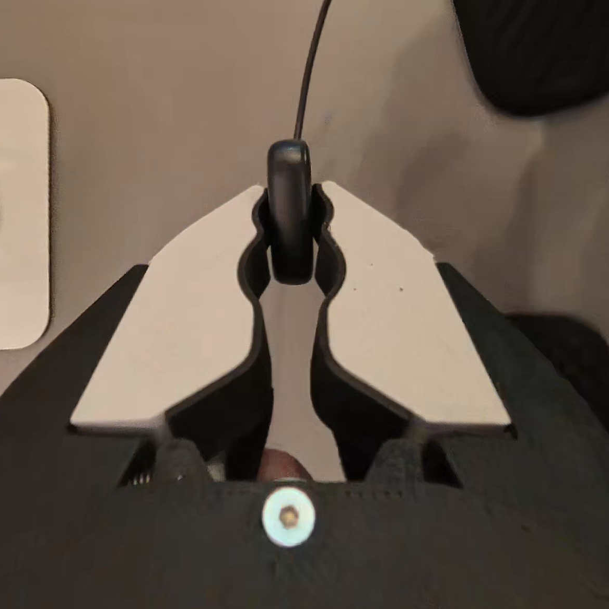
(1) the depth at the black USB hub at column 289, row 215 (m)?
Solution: Estimated at 0.105 m.
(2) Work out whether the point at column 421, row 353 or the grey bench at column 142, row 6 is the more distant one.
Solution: The grey bench at column 142, row 6 is deeper.
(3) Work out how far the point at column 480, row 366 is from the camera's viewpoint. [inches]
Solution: Maybe 3.0 in.
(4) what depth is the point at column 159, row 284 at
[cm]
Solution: Looks like 8.8 cm.
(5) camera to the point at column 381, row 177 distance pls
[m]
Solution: 0.345 m from the camera.
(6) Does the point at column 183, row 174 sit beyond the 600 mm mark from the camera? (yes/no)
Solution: no
